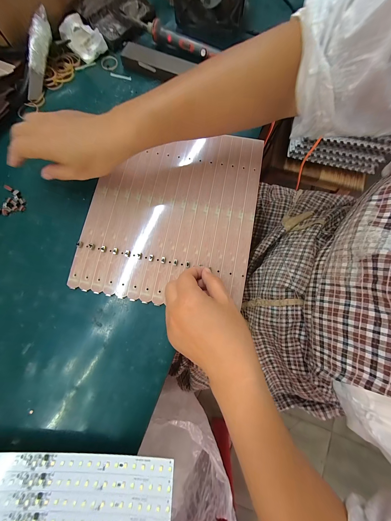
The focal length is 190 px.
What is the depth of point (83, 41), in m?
0.326
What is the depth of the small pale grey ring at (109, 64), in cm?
35.1
